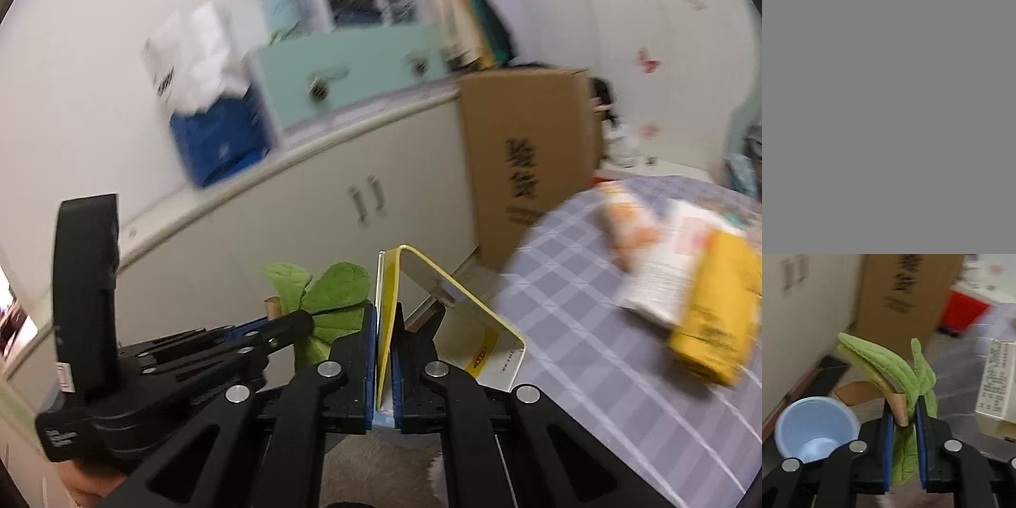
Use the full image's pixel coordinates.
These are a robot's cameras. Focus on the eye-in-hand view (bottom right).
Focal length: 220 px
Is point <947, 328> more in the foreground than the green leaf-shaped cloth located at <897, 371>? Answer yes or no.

no

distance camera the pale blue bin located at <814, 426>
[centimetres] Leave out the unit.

76.8

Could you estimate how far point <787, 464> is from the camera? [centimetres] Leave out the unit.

7.1

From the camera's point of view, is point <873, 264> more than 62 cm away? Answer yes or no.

yes

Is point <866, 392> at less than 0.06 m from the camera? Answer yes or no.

no

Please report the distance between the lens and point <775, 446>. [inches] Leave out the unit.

31.1

